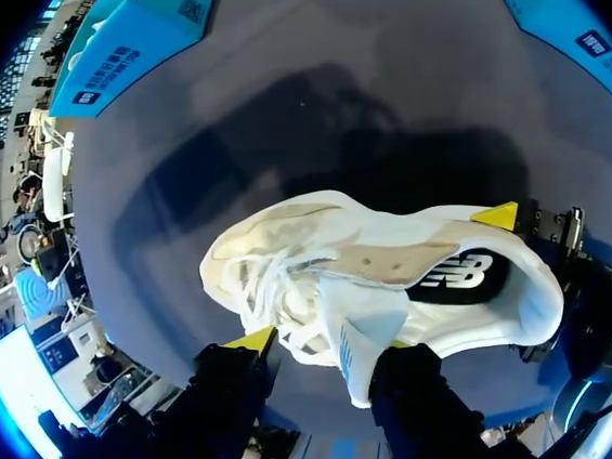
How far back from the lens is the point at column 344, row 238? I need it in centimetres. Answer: 13.3 cm
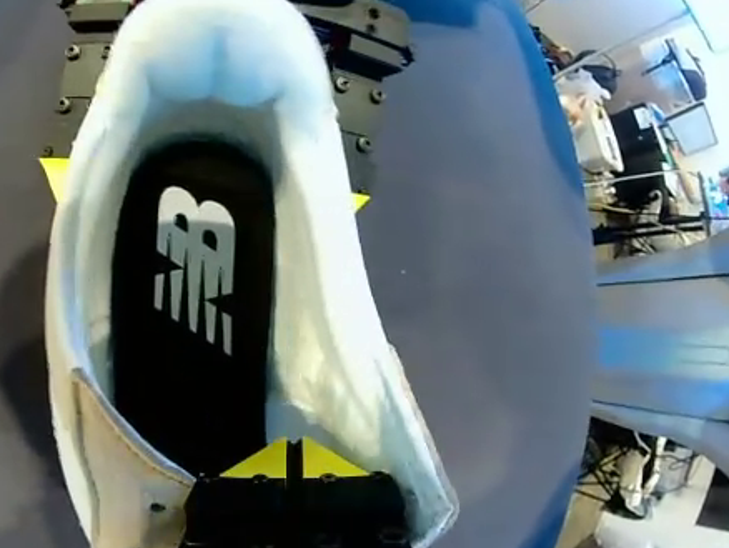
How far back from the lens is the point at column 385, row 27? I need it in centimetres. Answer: 10.3 cm
